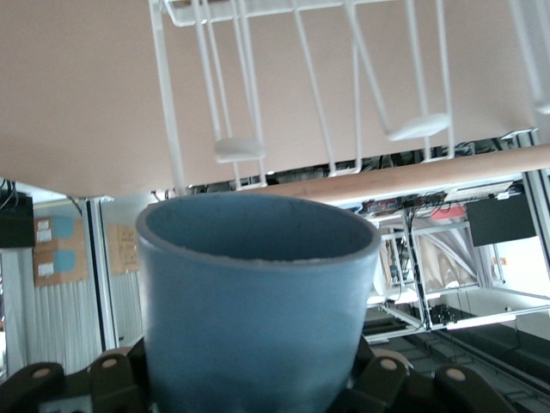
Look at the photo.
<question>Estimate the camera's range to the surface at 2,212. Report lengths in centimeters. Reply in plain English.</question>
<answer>In this image, the depth of the surface at 2,212 is roughly 69.1 cm.</answer>
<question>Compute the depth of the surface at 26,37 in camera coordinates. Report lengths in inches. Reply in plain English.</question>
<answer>From where the picture was taken, the surface at 26,37 is about 10.6 in away.</answer>
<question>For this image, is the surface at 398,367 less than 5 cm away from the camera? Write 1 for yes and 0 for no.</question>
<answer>0</answer>
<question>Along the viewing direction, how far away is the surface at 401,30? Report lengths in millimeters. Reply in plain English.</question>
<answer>Measured from the camera, the surface at 401,30 is 341 mm away.</answer>
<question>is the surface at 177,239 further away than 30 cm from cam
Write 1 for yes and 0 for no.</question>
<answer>0</answer>
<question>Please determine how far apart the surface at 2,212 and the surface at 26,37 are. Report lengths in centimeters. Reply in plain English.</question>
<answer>The Euclidean distance from the surface at 2,212 to the surface at 26,37 measures 58.2 cm.</answer>
